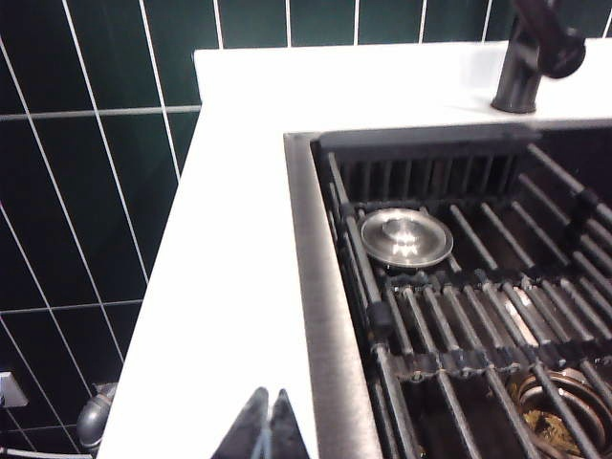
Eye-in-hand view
How far is the spot at column 164, row 32 from me, looking through this camera? (Unit: cm)
Answer: ~48 cm.
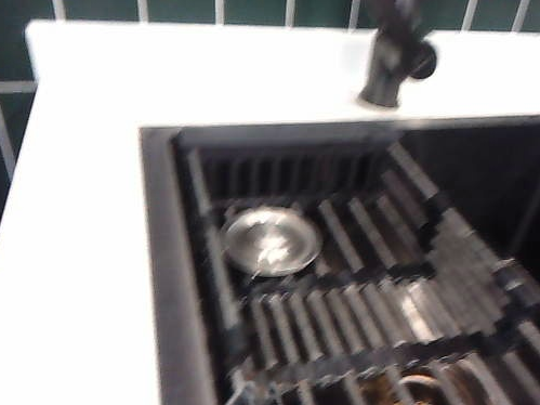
How far is the spot at column 25, row 208 from me, looking through this camera? (Unit: cm)
Answer: ~34 cm.
